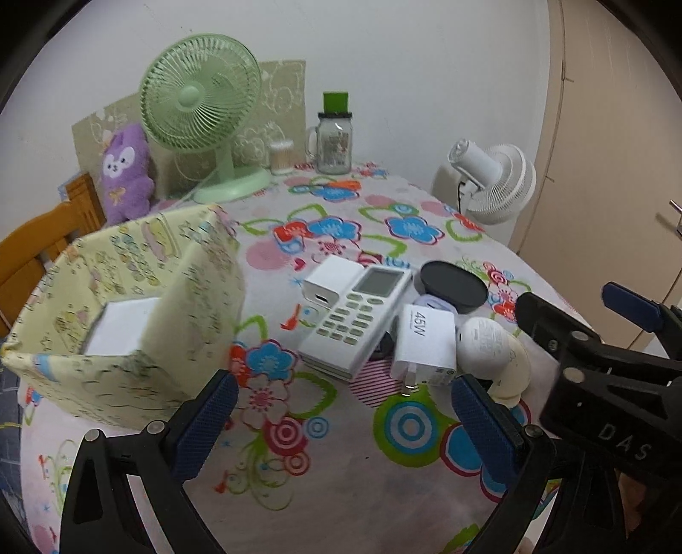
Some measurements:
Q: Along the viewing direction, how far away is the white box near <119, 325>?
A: Around 19.9 centimetres.
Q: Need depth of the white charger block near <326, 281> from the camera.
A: Around 22.8 centimetres.
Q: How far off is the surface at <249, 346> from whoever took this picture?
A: Around 20.4 centimetres.
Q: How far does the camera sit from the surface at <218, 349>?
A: Around 16.2 centimetres.
